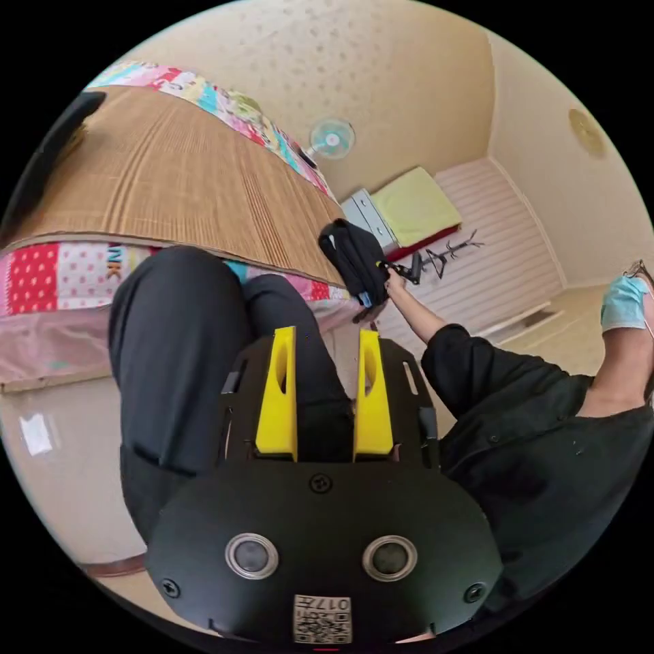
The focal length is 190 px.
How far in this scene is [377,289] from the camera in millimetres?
757

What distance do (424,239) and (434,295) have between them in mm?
724

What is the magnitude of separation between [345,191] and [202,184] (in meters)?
2.287

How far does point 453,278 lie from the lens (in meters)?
2.105

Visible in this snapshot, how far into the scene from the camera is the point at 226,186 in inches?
13.83

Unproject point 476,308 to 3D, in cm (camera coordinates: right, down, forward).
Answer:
(186.5, -33.2, 201.8)

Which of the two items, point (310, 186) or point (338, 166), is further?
point (338, 166)

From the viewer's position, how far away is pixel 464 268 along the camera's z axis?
2014 mm

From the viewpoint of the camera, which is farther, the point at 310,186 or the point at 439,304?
the point at 439,304

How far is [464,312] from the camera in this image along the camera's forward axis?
2098 mm

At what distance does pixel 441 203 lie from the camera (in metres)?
1.758

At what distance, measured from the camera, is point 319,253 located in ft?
2.185

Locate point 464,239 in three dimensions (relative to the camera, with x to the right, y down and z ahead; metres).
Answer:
(1.739, -1.226, 1.937)

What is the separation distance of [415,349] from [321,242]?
7.001ft

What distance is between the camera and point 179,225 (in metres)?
0.224

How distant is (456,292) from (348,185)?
75.08 inches

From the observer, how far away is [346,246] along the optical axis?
2.305 ft

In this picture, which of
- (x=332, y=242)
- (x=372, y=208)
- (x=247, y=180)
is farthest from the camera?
(x=372, y=208)

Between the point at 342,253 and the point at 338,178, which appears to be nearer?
the point at 342,253

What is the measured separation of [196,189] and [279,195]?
0.382 metres

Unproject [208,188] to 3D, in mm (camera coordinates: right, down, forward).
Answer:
(-274, -325, 298)

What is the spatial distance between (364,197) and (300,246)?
82.82 inches

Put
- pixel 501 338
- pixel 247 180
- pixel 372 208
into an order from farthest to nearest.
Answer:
pixel 372 208 > pixel 501 338 > pixel 247 180
